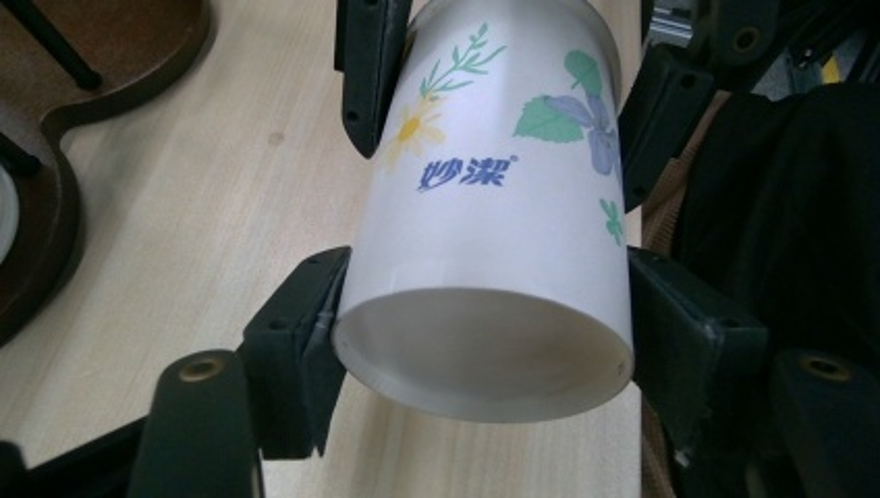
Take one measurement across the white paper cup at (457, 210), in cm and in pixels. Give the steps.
Physical size ≈ 4.2 cm
Edge pixels: (366, 210), (621, 210)
Size in pixels = 621 − 366 = 255 px
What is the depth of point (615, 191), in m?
0.07
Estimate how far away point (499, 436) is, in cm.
14.6
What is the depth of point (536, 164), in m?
0.07
